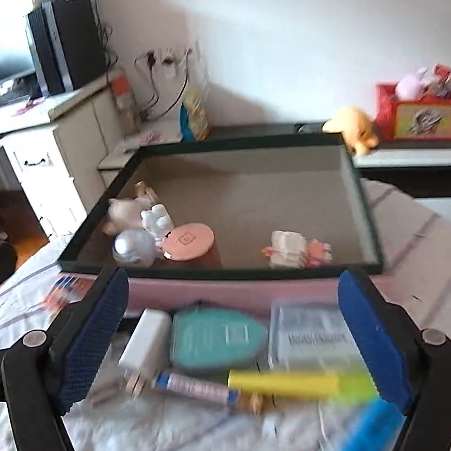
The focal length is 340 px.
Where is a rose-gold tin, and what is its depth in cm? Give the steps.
Position in the image: (187, 240)
Opposite edges: (162, 245), (216, 245)
Apparent size = 216 - 162 = 54 px
Actual size ~ 4.7 cm
Depth = focal length * actual size / apparent size = 340 * 4.7 / 54 = 29.6 cm
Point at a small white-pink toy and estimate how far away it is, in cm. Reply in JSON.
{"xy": [295, 249], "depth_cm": 28.5}
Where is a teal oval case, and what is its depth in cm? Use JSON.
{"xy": [219, 337], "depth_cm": 22.4}
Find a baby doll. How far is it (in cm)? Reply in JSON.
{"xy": [125, 212], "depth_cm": 35.1}
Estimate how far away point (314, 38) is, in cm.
120.6
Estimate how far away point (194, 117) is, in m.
1.303
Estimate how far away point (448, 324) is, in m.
0.213
